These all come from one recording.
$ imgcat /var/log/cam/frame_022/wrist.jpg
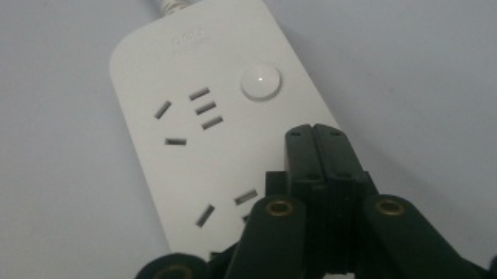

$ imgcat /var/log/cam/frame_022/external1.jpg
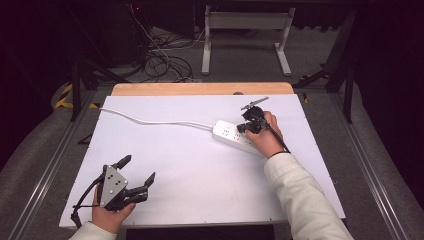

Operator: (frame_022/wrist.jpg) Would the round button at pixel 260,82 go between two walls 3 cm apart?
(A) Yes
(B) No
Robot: A
